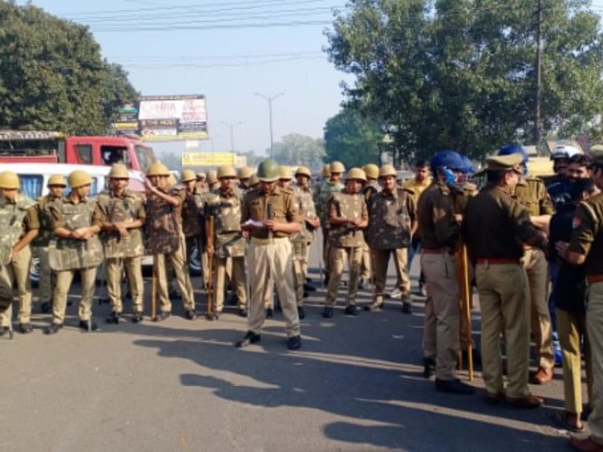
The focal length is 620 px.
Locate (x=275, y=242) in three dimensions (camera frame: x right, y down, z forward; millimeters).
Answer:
(-275, 176, 6548)

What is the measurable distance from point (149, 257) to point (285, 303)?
4218mm

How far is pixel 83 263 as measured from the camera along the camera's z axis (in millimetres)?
7363

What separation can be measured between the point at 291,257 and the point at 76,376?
94.9 inches

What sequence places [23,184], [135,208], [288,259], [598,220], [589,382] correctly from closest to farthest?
[598,220] → [589,382] → [288,259] → [135,208] → [23,184]

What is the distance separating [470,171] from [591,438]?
7.77 ft

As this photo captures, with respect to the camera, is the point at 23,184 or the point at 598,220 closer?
the point at 598,220

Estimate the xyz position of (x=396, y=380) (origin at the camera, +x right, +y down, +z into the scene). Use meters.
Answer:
(0.83, 1.36, 5.40)

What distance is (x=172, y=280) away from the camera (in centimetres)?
948

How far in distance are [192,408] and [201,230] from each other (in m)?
4.19

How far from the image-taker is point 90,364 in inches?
240

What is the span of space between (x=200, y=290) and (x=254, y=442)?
5.66 meters

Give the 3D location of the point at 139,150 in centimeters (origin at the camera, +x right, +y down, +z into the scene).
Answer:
(-401, -187, 1533)

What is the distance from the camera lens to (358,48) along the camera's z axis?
71.5 ft

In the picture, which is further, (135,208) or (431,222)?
(135,208)

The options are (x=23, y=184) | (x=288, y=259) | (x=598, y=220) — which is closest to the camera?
(x=598, y=220)

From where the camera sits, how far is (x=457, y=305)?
203 inches

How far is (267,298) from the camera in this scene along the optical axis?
22.5 feet

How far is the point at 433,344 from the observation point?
5472 millimetres

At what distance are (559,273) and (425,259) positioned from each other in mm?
1180

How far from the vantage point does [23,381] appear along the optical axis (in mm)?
5615

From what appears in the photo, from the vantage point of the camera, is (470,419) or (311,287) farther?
(311,287)

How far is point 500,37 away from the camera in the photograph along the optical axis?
2120 centimetres
